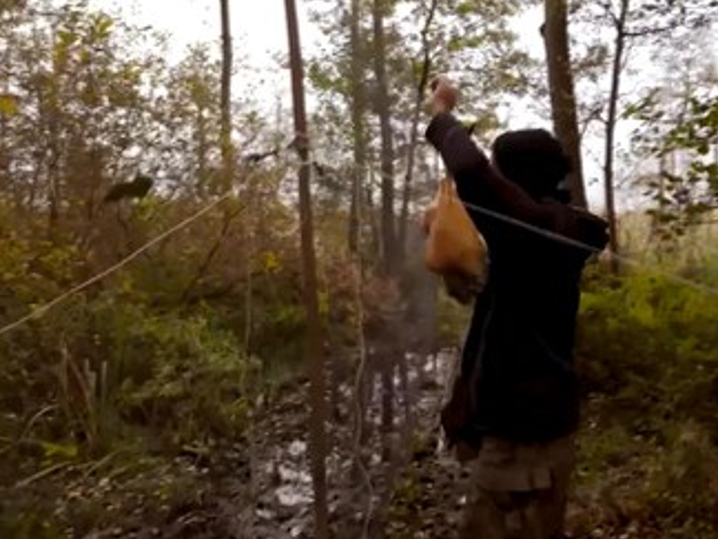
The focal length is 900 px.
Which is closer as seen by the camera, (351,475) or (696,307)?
(351,475)

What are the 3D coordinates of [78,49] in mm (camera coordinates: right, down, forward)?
(-2507, -1963, 7942)

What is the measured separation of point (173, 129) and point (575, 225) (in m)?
7.31

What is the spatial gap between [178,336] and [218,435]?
944 mm

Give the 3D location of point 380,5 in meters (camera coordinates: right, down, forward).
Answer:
(0.27, -3.45, 11.61)

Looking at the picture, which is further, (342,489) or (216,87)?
(216,87)

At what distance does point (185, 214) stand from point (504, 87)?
191 inches

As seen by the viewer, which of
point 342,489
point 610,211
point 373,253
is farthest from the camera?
point 610,211

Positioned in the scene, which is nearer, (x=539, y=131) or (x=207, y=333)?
(x=539, y=131)

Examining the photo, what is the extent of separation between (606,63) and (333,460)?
6.19m

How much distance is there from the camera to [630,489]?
4870 millimetres

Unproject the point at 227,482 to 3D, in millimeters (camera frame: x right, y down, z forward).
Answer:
(-795, 1279, 5447)

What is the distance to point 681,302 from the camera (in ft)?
22.1

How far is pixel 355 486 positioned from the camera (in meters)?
4.81

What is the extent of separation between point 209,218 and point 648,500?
5265 millimetres

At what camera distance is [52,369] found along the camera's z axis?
565cm

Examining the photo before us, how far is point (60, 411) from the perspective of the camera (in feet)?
18.5

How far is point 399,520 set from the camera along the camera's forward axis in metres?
4.67

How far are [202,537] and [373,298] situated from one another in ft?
5.79

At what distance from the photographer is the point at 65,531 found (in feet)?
14.3

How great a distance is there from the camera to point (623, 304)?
6.87m

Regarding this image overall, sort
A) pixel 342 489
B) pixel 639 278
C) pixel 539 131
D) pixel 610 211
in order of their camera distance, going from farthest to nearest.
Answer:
pixel 610 211, pixel 639 278, pixel 342 489, pixel 539 131

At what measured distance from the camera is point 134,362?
659 centimetres
